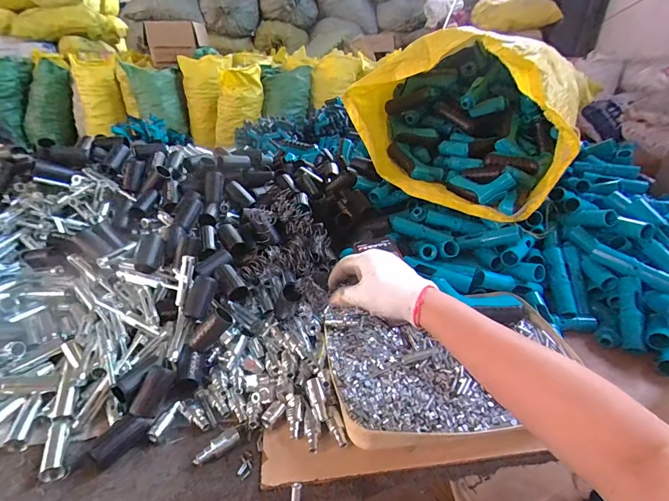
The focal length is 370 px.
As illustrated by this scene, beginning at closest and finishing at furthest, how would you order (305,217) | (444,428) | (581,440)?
1. (581,440)
2. (444,428)
3. (305,217)

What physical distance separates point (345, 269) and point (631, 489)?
0.32m

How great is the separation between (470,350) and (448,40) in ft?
1.82

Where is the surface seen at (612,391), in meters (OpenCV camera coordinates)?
(0.239, 0.121, 0.315)

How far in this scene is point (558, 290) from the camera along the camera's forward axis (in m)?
0.66

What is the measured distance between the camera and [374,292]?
0.40 meters

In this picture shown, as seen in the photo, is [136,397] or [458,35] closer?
[136,397]

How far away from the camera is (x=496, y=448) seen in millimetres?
441

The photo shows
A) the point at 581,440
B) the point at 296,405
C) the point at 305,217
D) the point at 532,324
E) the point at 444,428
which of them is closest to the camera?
the point at 581,440

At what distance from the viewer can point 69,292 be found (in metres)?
0.64

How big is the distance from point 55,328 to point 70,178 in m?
0.31

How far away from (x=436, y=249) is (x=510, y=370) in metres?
0.33

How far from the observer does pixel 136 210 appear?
2.343 ft

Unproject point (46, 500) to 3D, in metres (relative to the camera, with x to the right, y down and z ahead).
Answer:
(-0.313, 0.271, 0.398)

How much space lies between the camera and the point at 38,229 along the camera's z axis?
0.72 m

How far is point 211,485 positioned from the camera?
0.42 meters

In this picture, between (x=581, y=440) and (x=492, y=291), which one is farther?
(x=492, y=291)

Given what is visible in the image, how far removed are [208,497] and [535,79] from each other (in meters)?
0.75

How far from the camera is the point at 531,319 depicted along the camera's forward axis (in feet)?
2.00

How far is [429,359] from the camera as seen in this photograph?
49.6 cm

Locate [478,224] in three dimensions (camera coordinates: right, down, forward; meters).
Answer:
(0.283, -0.051, 0.722)

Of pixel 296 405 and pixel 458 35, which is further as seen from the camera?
pixel 458 35

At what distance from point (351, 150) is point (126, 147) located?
0.57 m
